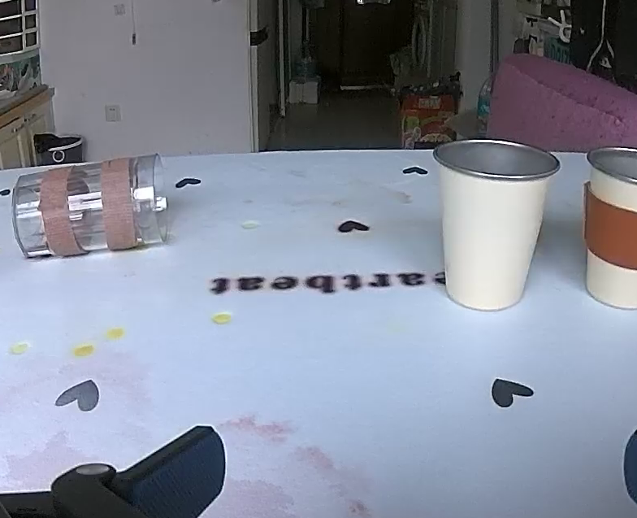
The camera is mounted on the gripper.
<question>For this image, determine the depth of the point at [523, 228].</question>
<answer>365 millimetres</answer>
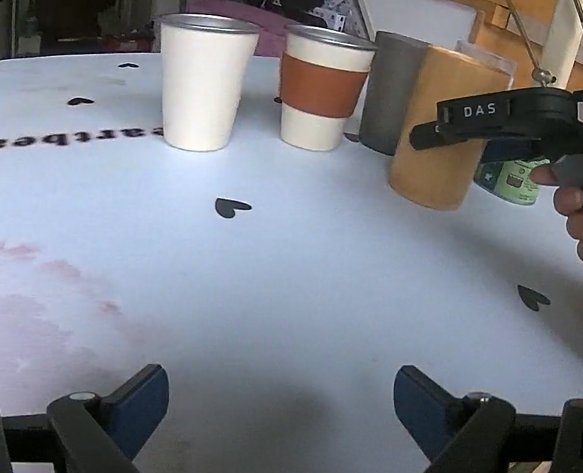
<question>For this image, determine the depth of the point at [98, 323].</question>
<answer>189 millimetres</answer>
